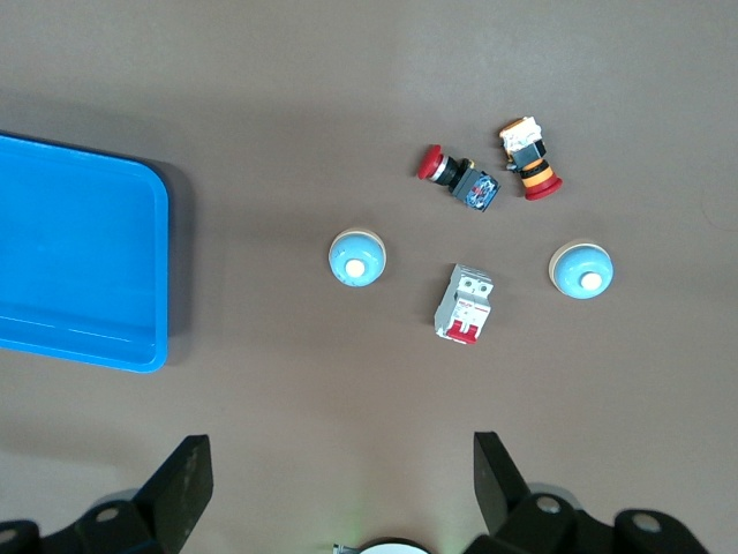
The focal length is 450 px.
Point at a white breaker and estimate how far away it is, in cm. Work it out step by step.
Pixel: (465, 308)
Edge pixels: (452, 338), (480, 270)
Size in pixels = sqrt((480 - 452)^2 + (338 - 270)^2) = 74 px
Physical size ≈ 8.2 cm
Depth = focal length * physical size / size in pixels = 450 * 8.2 / 74 = 49.9 cm
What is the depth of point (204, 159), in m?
0.481
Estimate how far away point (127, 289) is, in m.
0.545
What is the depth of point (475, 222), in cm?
49.0
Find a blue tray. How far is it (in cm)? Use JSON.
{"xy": [83, 214], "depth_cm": 51.0}
